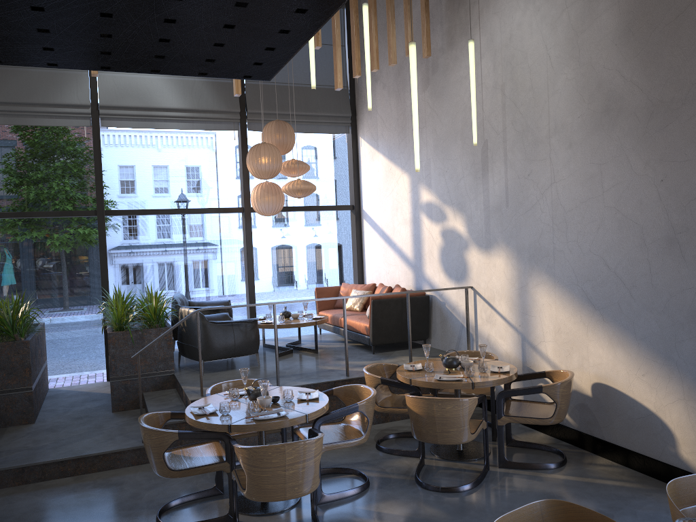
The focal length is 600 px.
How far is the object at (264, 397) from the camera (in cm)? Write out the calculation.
Endpoints: (264, 379), (264, 410)
True size ≈ 22.5 cm
Size in the image = 410 - 379 = 31 px
Depth = focal length × true size / size in the image = 600 × 22.5 / 31 = 435.5 cm
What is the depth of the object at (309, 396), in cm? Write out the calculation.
Endpoints: (297, 397), (319, 395)
True size ≈ 17.3 cm
Size in the image = √((319 - 297)² + (397 - 395)²) = 22 px
Depth = focal length × true size / size in the image = 600 × 17.3 / 22 = 471.8 cm
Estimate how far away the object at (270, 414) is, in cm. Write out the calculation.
Endpoints: (249, 418), (286, 411)
True size ≈ 26.8 cm
Size in the image = √((286 - 249)² + (418 - 411)²) = 38 px
Depth = focal length × true size / size in the image = 600 × 26.8 / 38 = 423.2 cm
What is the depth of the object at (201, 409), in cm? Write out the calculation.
Endpoints: (191, 412), (217, 408)
True size ≈ 19.4 cm
Size in the image = √((217 - 191)² + (412 - 408)²) = 26 px
Depth = focal length × true size / size in the image = 600 × 19.4 / 26 = 447.7 cm
